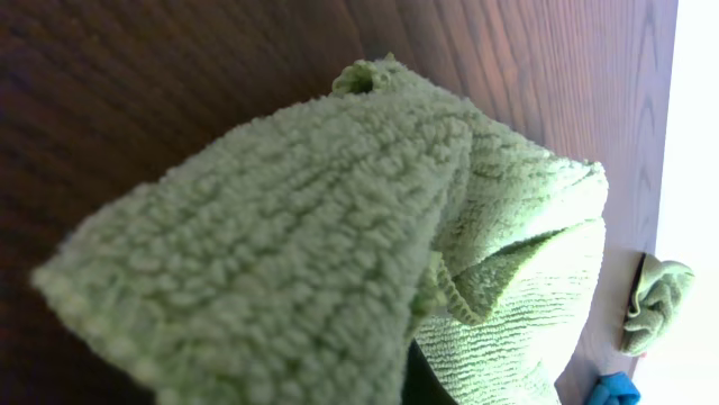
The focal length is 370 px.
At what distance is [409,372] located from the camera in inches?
2.40

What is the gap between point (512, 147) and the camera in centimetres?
8.3

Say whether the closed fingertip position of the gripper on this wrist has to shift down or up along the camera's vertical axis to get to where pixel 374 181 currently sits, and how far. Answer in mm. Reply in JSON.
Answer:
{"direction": "up", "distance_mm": 37}

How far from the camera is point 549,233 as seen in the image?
102 mm

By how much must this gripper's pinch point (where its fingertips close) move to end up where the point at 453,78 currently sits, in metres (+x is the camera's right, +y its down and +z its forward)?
(0.029, -0.072, 0.017)

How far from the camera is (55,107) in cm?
4.9

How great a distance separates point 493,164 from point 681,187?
630 mm

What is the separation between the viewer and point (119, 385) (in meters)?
0.063

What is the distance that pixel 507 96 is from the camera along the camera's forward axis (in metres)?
0.139

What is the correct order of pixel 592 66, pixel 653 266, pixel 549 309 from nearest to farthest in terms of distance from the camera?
1. pixel 549 309
2. pixel 592 66
3. pixel 653 266

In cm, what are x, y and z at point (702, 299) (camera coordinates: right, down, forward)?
(67.1, 19.0, 71.3)

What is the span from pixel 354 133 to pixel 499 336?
0.273 ft

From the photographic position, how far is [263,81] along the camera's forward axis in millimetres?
70

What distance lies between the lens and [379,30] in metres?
0.087

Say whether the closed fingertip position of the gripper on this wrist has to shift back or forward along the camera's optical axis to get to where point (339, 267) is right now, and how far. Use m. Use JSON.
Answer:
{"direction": "back", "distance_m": 0.046}

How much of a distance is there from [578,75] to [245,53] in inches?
7.33

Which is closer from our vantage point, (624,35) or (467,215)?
(467,215)

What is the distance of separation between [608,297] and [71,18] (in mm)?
500

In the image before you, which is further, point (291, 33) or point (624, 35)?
point (624, 35)

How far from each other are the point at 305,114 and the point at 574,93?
0.181m

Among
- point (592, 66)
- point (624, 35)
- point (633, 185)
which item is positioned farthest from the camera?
point (633, 185)

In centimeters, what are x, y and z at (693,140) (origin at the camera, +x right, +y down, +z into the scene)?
(42.2, -8.0, 45.9)

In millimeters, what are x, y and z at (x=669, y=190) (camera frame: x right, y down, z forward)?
(466, -19, 548)

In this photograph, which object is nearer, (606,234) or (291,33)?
(291,33)

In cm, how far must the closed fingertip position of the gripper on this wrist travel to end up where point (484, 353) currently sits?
4.2

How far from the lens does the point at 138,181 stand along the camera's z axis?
58 mm
